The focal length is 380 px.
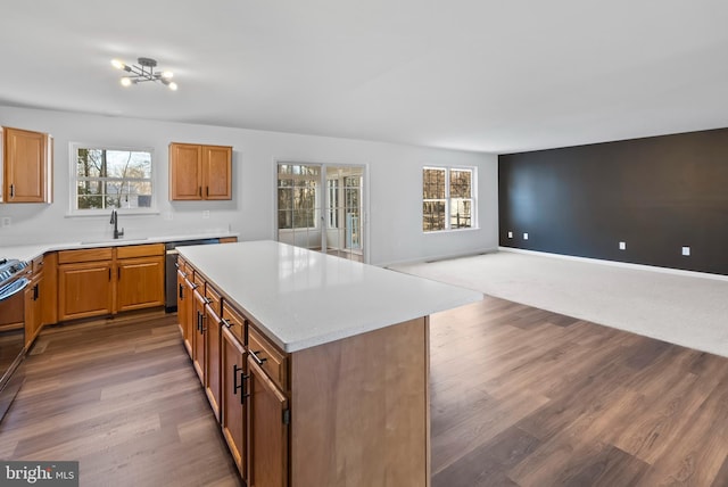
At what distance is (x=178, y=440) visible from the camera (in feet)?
6.72

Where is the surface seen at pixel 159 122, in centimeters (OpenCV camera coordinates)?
(-265, -157, 490)

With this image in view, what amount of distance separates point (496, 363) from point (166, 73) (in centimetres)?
358

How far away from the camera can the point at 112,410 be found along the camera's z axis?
235 cm

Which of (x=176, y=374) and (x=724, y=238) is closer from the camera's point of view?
(x=176, y=374)

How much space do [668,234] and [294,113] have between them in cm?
640

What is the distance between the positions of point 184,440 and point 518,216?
824 cm

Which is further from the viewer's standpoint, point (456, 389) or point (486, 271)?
point (486, 271)

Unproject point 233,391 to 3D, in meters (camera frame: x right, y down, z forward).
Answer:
(-0.60, 0.68, 1.73)

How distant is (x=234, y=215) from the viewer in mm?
5547

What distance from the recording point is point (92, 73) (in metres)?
3.13

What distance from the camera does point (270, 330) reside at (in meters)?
1.24

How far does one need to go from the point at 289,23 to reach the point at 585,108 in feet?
12.4

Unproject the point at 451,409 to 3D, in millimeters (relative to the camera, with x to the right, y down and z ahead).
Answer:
(536, 1020, 2326)

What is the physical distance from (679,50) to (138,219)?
18.7 ft

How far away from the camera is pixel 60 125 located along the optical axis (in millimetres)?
4328

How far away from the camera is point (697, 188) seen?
6004mm

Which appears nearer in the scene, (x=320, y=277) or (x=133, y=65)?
(x=320, y=277)

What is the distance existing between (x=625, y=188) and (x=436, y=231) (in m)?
3.50

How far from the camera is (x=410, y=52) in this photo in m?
2.78

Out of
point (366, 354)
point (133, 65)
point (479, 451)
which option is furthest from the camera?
point (133, 65)

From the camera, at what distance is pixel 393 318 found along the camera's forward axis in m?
1.36

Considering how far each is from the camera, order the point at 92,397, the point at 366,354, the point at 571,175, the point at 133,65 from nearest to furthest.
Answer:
the point at 366,354 → the point at 92,397 → the point at 133,65 → the point at 571,175
